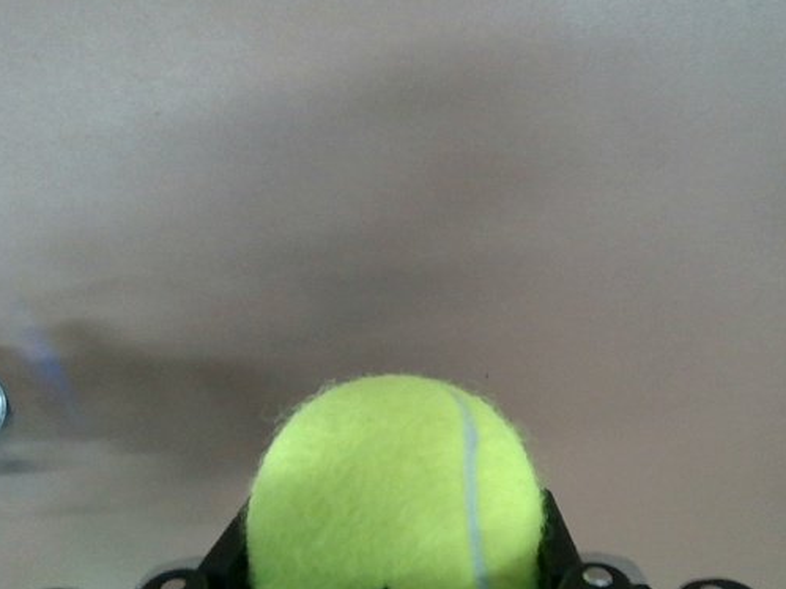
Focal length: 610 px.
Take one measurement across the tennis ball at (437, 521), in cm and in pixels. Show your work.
True span ≈ 5.8 cm
Edges: (246, 521), (542, 521)
Apparent span = 542 - 246 = 296 px
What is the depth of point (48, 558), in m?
0.57
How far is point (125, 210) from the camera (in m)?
0.40
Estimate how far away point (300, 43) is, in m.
0.34
